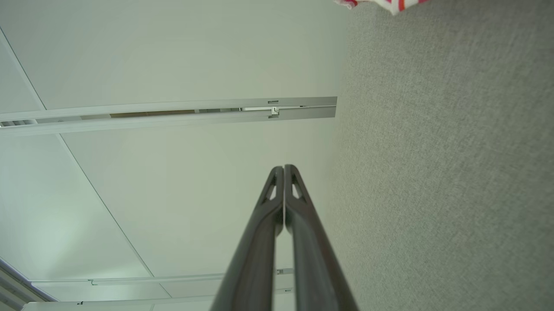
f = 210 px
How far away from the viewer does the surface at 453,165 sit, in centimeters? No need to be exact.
15 cm

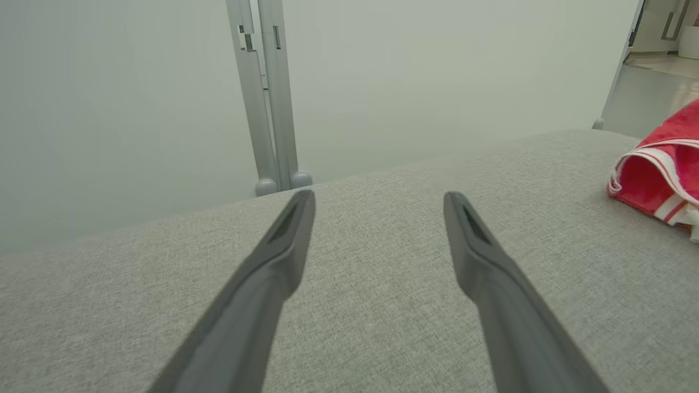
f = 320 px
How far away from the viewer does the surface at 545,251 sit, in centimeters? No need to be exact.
22 cm

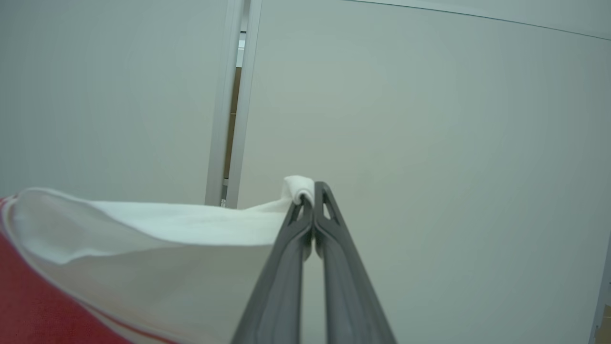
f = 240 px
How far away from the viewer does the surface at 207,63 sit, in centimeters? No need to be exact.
60 cm

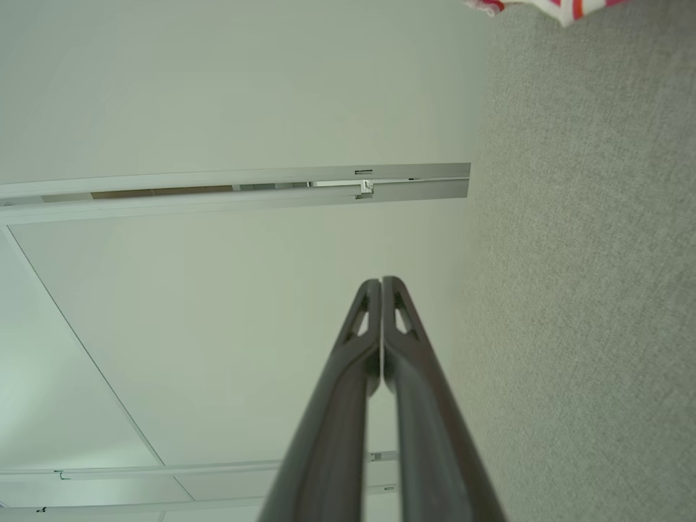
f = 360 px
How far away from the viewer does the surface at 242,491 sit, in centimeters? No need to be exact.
141 cm

